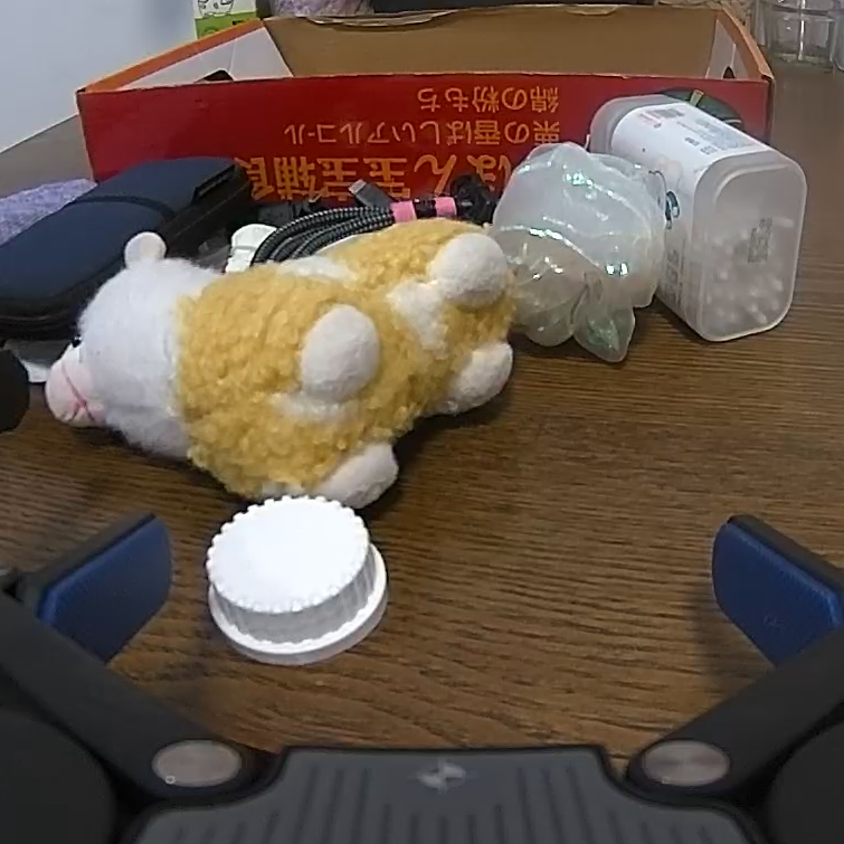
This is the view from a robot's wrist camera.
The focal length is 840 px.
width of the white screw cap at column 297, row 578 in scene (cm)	3.9
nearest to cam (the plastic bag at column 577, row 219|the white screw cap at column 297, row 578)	white screw cap
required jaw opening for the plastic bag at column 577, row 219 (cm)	5.3
